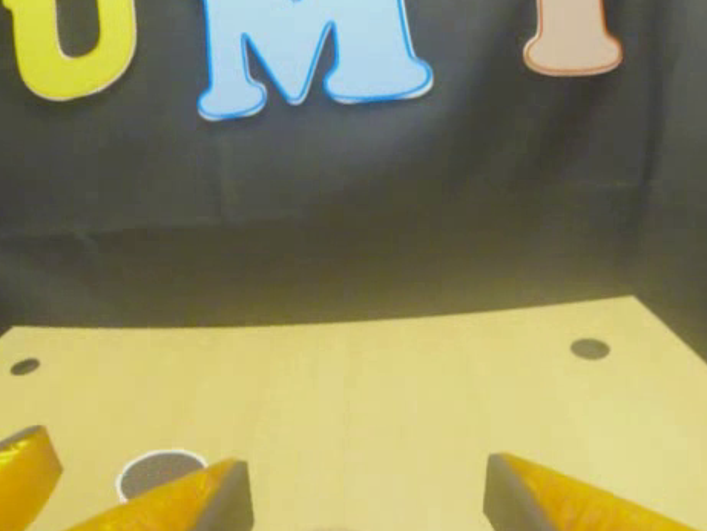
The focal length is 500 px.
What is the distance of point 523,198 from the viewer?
663 mm

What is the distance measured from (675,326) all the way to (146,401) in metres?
0.786

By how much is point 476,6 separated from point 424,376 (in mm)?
548

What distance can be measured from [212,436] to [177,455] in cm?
14.9

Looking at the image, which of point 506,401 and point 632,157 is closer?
point 506,401

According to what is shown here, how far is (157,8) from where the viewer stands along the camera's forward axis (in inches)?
23.89

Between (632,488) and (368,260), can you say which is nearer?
(632,488)

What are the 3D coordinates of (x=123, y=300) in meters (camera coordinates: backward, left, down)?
(-0.804, 0.407, 0.071)

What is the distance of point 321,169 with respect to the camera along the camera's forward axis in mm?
680

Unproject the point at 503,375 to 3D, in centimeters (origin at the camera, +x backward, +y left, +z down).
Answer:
(-56.1, -18.0, 15.1)

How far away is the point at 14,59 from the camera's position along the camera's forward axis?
24.97 inches

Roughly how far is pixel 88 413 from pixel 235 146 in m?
0.460

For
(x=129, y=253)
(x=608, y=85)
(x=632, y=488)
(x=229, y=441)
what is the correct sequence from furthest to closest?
(x=129, y=253) → (x=608, y=85) → (x=229, y=441) → (x=632, y=488)

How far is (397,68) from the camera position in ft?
1.997

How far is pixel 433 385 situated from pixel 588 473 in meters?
0.222

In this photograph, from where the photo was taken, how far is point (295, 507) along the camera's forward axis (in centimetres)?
39.0

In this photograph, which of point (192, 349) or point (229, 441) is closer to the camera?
point (229, 441)

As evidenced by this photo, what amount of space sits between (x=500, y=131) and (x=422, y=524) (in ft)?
1.807

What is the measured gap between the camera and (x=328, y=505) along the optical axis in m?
0.391

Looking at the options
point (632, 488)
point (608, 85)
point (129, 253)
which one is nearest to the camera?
point (632, 488)

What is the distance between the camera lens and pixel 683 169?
584 mm

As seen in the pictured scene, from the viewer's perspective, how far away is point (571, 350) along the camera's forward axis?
59.2cm

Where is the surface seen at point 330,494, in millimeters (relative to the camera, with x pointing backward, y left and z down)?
(-404, 22, 237)
